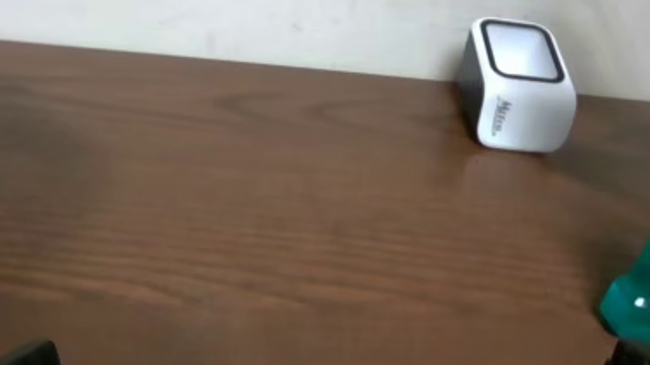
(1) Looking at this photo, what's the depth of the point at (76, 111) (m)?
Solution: 0.476 m
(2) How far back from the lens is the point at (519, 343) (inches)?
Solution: 13.0 in
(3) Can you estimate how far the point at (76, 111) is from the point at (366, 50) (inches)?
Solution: 11.7 in
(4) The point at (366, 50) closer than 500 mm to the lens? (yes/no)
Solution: No
